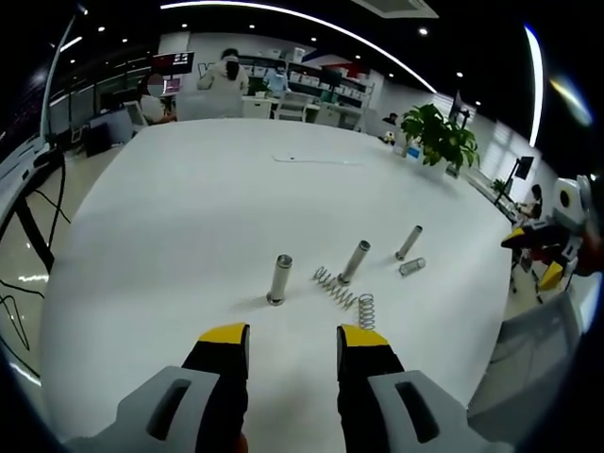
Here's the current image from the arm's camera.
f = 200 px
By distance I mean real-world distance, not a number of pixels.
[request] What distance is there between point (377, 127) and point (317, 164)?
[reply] 163.6 centimeters
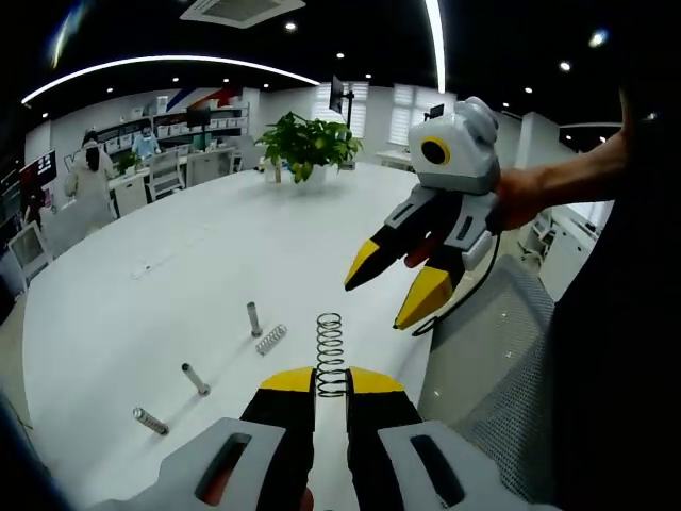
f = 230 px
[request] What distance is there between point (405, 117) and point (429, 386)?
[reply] 586.1 centimeters
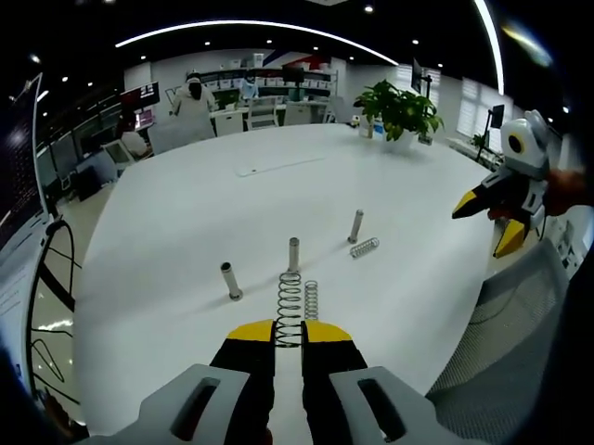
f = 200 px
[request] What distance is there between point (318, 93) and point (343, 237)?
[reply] 659.5 centimeters
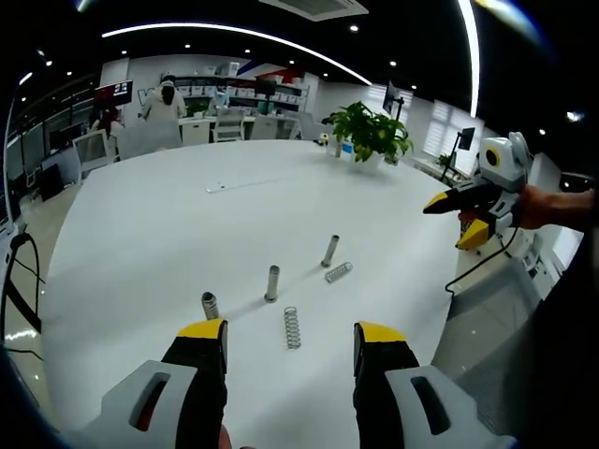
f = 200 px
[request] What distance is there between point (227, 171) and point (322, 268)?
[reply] 47.1 centimeters
